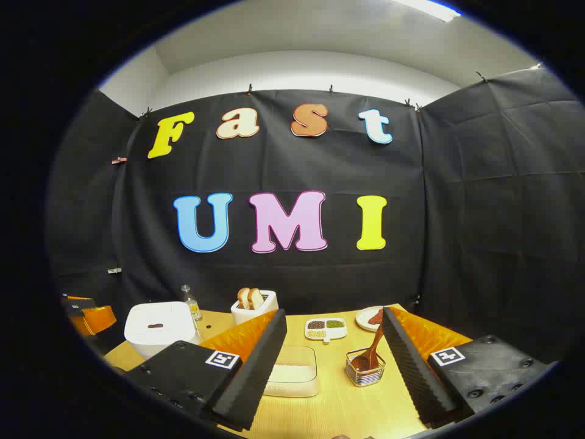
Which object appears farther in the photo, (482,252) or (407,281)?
(407,281)

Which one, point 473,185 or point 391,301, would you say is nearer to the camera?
point 473,185

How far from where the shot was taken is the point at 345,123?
982 mm

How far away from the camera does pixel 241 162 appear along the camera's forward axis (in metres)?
0.915

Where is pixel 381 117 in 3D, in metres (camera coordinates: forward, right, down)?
(1.011, 0.537, -0.769)

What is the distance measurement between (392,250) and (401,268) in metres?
0.138

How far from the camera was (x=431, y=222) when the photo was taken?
90.3cm

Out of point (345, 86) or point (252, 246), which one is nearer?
point (252, 246)

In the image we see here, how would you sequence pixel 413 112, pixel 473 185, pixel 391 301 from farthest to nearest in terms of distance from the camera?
pixel 413 112
pixel 391 301
pixel 473 185

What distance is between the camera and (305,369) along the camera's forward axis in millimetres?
390

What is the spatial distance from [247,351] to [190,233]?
0.934 meters

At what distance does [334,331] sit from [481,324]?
748 millimetres

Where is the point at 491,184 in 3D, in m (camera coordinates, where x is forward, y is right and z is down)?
(0.545, 0.925, -0.209)

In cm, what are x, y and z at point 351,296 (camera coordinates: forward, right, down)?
(88.6, 28.6, 44.6)

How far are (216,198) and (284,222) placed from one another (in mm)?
363

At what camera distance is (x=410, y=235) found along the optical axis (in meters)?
0.936

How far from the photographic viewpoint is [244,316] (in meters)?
0.561

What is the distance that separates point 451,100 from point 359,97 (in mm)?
661

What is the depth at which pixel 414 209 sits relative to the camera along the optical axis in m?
0.952

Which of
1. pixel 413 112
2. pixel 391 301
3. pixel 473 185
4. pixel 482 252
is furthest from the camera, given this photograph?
pixel 413 112

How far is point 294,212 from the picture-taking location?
912mm

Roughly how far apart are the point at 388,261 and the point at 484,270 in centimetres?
52.8

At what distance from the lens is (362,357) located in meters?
0.344
